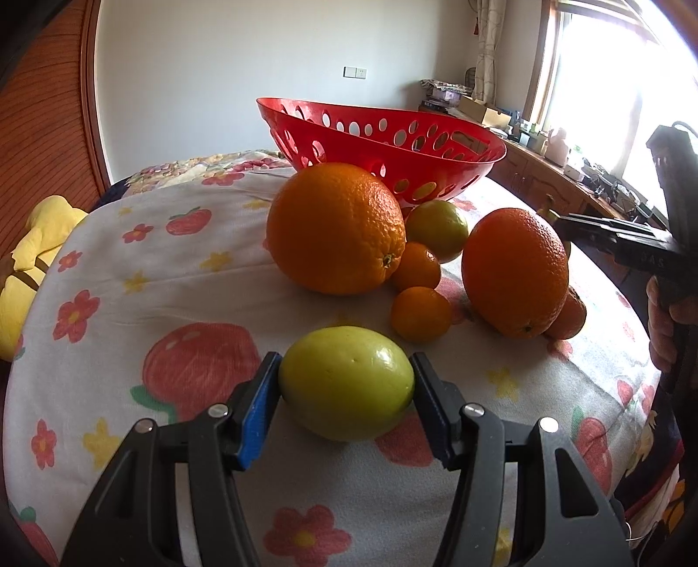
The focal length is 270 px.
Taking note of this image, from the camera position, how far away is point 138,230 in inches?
8.10

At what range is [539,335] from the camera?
167 millimetres

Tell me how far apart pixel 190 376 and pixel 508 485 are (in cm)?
18.1

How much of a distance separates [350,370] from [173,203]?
280mm

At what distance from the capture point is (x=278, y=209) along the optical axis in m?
0.135

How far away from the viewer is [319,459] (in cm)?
10.3

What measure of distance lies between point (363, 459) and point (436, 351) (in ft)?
0.256

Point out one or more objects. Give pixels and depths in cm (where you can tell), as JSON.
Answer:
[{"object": "flowered tablecloth", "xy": [144, 284], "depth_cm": 16.1}, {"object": "smooth green fruit", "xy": [344, 384], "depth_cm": 8.6}, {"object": "yellow plush toy", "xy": [34, 244]}, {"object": "round green fruit", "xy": [436, 229], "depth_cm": 17.7}]

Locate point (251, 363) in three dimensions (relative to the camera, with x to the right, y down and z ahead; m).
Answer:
(-0.050, 0.040, 0.133)

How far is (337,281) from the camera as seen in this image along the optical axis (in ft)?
0.458

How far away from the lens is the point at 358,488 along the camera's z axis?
0.094m

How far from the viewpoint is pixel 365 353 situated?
93 mm

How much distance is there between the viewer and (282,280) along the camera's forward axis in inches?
7.07

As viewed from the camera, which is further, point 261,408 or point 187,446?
point 261,408

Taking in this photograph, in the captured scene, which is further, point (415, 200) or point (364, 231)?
point (415, 200)

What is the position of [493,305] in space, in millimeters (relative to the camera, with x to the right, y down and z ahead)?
(84, 9, 136)

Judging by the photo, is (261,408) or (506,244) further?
(506,244)

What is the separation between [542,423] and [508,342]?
0.116 meters
